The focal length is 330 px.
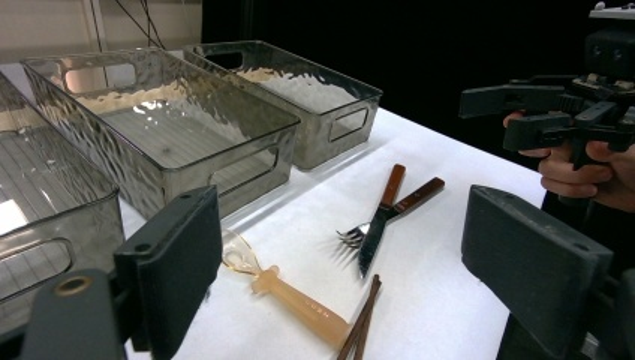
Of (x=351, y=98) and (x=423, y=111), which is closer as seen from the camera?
(x=351, y=98)

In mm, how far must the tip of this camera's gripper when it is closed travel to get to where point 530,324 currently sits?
61

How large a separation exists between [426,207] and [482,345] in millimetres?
164

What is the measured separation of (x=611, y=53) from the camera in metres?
0.26

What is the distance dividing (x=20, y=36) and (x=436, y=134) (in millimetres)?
1497

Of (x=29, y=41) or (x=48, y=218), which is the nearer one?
(x=48, y=218)

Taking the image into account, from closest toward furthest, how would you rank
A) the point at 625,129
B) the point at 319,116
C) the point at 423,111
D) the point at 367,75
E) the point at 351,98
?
the point at 625,129 < the point at 319,116 < the point at 351,98 < the point at 423,111 < the point at 367,75

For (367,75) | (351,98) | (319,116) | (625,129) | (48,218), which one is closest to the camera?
(48,218)

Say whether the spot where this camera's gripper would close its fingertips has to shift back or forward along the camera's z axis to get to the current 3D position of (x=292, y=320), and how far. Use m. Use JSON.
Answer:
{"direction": "forward", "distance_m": 0.122}

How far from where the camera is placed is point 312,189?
36.9cm

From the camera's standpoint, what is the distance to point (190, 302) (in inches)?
3.01

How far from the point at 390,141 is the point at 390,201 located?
173 millimetres

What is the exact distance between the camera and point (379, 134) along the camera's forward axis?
52.0 cm

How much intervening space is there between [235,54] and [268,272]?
436mm

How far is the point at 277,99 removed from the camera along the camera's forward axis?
14.80 inches

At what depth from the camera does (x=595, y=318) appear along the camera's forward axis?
6.2cm

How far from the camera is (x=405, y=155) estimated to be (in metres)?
0.48

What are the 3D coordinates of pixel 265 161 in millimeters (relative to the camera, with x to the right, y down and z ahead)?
(-60, -22, 388)

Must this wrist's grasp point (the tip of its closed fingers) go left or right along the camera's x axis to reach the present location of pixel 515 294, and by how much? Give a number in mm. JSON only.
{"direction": "right", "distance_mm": 37}

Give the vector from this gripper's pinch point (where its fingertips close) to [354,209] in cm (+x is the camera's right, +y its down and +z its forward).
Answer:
(3.1, 2.6, 24.1)

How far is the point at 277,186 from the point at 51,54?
146.0 centimetres

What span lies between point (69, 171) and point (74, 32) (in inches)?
55.88

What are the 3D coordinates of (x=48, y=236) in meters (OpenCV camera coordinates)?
(-0.148, 0.031, 0.178)

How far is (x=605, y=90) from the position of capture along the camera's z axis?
0.816 feet

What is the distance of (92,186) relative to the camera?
238mm

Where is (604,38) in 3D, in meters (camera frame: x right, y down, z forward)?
(0.232, -0.114, 0.259)

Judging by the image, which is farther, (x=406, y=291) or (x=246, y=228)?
(x=246, y=228)
